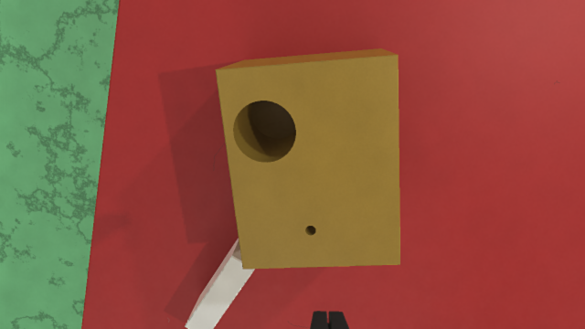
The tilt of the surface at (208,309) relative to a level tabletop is 0°.
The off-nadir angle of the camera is 18°.
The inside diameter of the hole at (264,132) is 3.3 cm.
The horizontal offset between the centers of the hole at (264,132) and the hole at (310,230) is 6.0 cm.
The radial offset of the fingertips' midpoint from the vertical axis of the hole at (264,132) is 4.8 cm.
